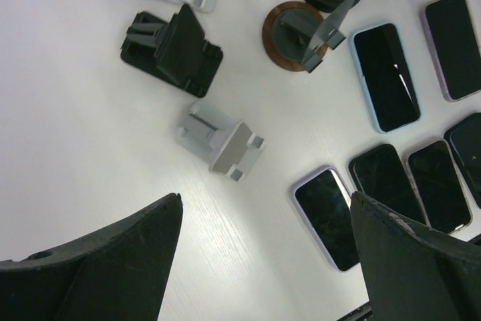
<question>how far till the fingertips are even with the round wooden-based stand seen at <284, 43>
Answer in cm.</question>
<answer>28.3cm forward.</answer>
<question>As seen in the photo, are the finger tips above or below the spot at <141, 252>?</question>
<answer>In the photo, the finger tips are above the spot at <141, 252>.</answer>
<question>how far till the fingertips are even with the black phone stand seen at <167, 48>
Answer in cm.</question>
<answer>17.7cm forward.</answer>
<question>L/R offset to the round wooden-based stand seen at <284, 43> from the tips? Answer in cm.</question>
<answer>Close to 2.5cm to the right.</answer>
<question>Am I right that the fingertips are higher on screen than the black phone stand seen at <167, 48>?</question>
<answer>No.</answer>
